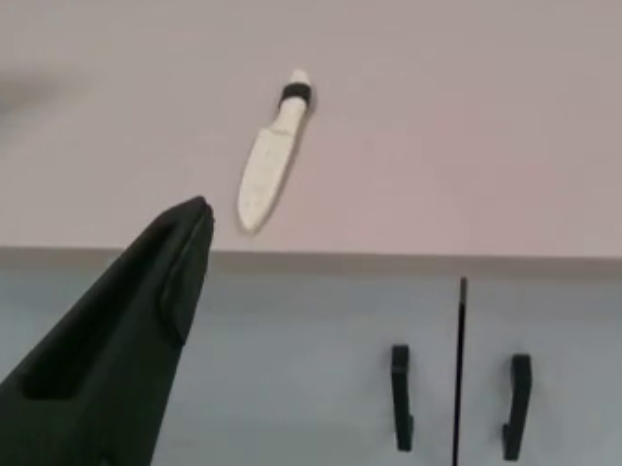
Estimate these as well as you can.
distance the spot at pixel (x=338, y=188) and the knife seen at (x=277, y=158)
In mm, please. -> 46 mm
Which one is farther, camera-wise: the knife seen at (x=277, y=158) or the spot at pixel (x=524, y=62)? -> the spot at pixel (x=524, y=62)
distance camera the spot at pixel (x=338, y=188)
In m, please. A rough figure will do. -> 0.36 m
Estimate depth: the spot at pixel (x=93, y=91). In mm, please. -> 481 mm
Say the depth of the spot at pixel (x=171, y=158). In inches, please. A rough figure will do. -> 16 in
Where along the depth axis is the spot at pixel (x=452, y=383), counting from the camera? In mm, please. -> 408 mm
